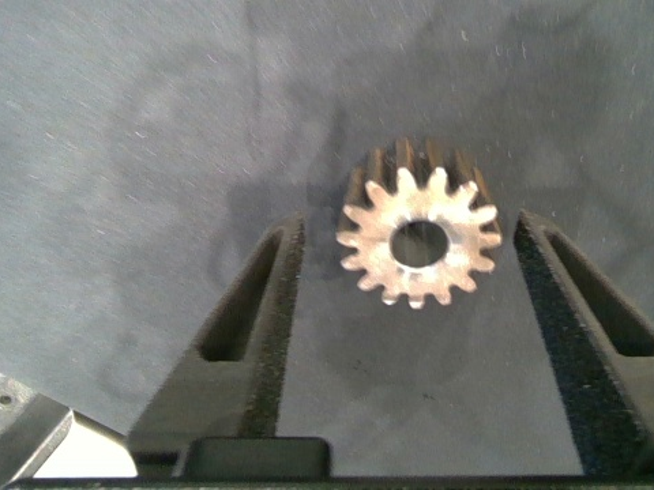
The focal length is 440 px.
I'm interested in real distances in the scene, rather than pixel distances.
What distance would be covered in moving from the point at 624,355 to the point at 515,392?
0.10m

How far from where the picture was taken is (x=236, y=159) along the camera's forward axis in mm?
134

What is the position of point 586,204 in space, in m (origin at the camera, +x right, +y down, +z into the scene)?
(0.078, -0.012, 0.126)

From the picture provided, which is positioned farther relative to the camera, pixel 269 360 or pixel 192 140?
pixel 192 140

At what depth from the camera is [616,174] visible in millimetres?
119

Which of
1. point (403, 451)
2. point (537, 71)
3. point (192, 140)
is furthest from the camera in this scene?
point (403, 451)

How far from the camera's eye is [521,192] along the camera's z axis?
0.415 ft

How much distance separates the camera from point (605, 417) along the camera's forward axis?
7.1 cm

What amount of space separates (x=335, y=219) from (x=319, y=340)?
2.08 inches

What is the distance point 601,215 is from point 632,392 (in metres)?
0.08

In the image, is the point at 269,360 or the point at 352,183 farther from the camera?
the point at 352,183

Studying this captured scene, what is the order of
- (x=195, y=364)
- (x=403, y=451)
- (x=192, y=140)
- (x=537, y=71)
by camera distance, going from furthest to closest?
(x=403, y=451), (x=192, y=140), (x=537, y=71), (x=195, y=364)

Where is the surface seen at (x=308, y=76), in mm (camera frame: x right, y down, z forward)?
(-5, -45, 119)

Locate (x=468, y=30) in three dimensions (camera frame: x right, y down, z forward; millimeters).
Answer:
(35, -54, 107)

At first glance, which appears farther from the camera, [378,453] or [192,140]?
[378,453]

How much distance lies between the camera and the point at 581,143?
0.383ft

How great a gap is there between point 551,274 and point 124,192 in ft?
0.41

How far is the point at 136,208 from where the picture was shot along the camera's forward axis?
0.487ft

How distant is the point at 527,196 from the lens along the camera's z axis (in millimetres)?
127

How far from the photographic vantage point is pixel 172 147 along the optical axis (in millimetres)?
135

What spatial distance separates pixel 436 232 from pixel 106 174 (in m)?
0.10

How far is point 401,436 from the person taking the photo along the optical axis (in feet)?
0.63

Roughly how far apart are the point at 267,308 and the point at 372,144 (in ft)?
0.20
